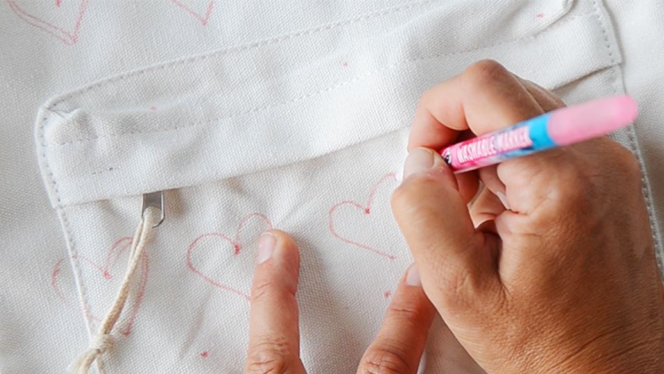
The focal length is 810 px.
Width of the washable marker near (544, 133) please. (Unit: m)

0.010 m

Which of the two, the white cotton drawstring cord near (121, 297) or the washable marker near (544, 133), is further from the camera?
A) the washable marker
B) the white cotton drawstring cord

B) the white cotton drawstring cord

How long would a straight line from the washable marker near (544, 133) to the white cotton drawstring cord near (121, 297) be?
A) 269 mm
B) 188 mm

B) 188 mm

